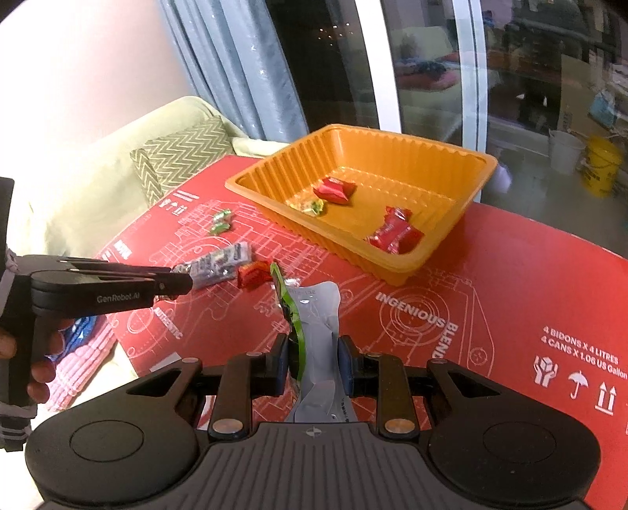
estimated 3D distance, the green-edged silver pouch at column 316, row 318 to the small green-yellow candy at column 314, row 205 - 256mm
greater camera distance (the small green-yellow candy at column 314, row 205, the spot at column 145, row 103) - the spot at column 145, row 103
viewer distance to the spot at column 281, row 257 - 331mm
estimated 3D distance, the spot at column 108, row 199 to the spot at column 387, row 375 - 1261mm
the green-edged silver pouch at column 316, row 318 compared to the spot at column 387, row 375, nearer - the spot at column 387, row 375
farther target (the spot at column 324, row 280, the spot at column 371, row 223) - the spot at column 371, row 223
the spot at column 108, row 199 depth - 952mm
